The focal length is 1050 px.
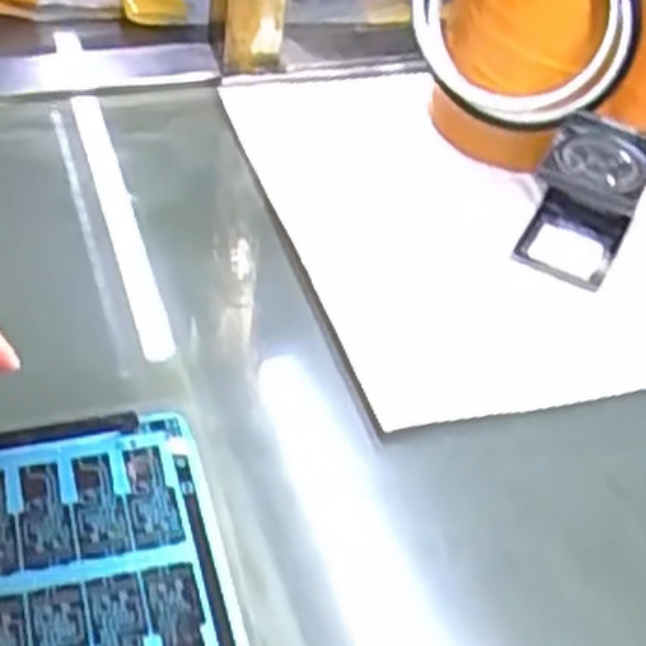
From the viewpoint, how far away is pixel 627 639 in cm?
31.4

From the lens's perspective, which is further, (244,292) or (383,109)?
(244,292)

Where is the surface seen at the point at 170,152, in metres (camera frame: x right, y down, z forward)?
(-0.070, -0.078, 0.473)

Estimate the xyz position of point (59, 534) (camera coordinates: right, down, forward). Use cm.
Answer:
(-7.9, 6.3, 31.2)

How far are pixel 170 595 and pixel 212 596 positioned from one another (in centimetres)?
1.4

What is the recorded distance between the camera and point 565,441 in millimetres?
360

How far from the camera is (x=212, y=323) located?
637 millimetres

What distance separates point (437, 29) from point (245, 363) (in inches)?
11.26

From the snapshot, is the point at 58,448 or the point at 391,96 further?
the point at 391,96

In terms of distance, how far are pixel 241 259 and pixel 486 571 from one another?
0.297 m

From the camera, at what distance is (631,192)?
15.43 inches

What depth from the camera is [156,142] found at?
1.554ft

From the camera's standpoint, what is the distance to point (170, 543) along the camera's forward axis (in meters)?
0.316

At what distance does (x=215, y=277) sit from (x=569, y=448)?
0.288m

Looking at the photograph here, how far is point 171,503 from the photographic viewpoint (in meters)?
0.325

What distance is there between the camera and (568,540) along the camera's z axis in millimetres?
332

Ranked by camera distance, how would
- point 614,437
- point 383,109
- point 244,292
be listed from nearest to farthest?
1. point 614,437
2. point 383,109
3. point 244,292

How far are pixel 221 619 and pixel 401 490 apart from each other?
0.244 feet

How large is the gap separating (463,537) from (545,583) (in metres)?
0.028

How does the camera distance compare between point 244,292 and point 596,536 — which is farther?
point 244,292

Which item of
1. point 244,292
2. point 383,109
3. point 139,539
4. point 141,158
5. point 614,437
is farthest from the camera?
point 244,292

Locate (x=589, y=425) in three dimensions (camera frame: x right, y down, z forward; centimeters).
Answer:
(9.1, 3.5, 36.6)

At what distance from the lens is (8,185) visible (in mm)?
463
